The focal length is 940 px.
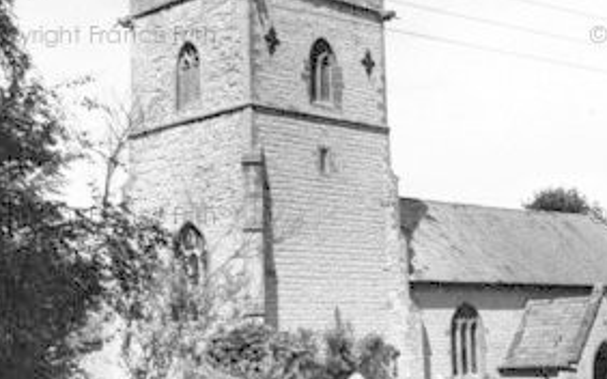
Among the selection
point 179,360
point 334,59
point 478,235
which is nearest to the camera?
point 179,360

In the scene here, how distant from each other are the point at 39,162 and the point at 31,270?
2.65 ft

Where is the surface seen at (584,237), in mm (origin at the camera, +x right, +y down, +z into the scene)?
(12053, 2076, 39421)

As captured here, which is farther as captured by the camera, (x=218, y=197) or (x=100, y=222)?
(x=218, y=197)

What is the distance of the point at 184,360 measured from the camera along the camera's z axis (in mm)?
23632

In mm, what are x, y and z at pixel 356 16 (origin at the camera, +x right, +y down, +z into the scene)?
(1687, -5466, 30002)

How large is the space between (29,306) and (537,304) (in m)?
28.2

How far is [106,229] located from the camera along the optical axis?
7463 mm

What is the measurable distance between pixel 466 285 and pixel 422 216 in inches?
142

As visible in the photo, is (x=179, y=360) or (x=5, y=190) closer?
(x=5, y=190)

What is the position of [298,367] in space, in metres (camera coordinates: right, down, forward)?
(-0.12, 4.34, 23.18)

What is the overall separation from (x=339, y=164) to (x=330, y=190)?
96 centimetres

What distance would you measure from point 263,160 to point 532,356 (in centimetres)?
1173

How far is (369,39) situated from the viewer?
99.2 feet

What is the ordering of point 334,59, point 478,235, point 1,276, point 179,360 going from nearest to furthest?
point 1,276
point 179,360
point 334,59
point 478,235

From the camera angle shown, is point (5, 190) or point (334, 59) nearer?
point (5, 190)

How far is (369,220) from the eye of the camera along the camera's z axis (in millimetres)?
29041

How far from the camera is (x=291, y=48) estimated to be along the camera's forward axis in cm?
2803

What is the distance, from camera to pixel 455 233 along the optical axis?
34.2 m

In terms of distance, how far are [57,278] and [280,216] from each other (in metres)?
19.6

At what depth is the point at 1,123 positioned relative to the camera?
698 centimetres

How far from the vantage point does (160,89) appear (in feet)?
96.4

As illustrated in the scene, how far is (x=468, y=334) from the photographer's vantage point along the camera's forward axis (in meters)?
31.5
